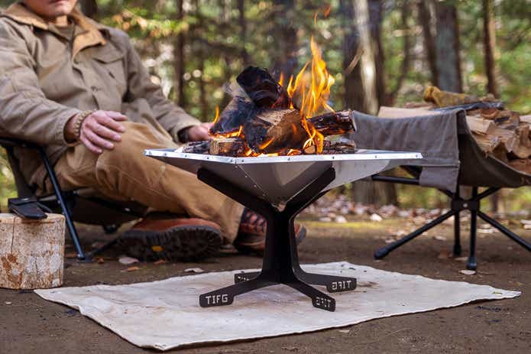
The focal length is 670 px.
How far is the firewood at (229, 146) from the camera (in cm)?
231.4
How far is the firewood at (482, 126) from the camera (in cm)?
314.3
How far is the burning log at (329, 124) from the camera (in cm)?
243.4
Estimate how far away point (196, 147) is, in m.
2.56
